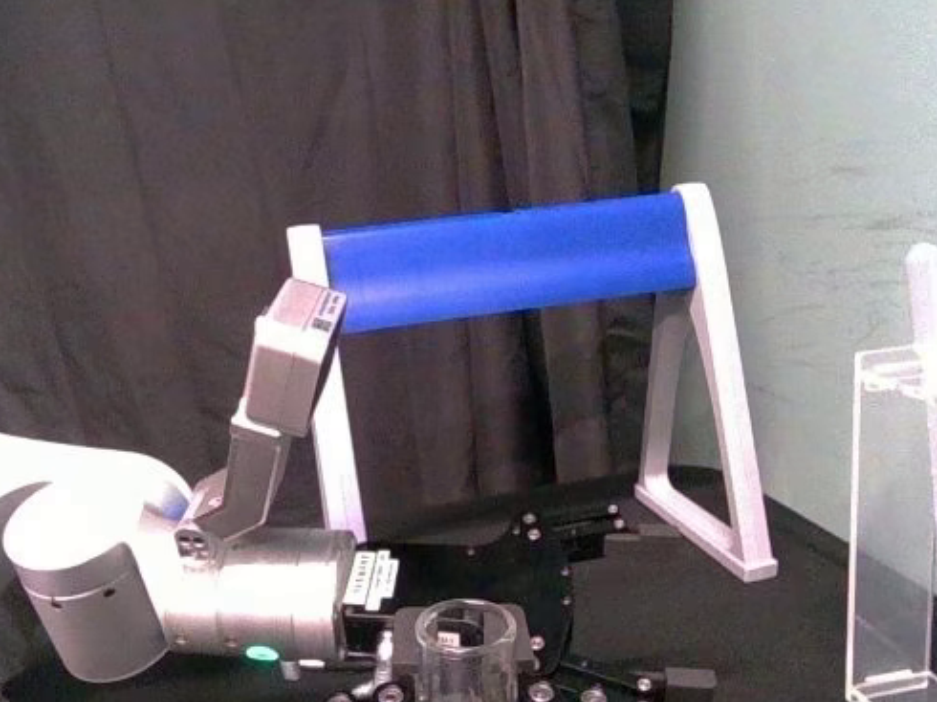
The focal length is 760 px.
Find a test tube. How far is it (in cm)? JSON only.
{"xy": [469, 676], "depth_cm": 14.2}
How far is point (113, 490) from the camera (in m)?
0.343
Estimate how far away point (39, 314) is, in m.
1.187
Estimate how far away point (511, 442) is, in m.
1.024
